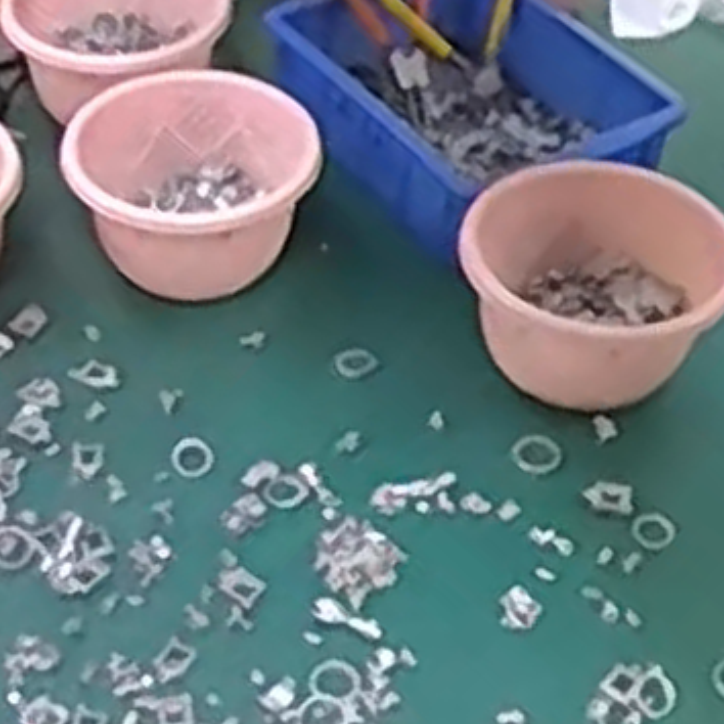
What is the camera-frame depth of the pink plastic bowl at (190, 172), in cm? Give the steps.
Edge pixels: (58, 164), (322, 164)
True size parallel to the image plane: about 16.1 cm
Size in pixels = 322 - 58 = 264 px
Focal length: about 1520 px
Depth = focal length * true size / size in pixels = 1520 * 16.1 / 264 = 92.7 cm
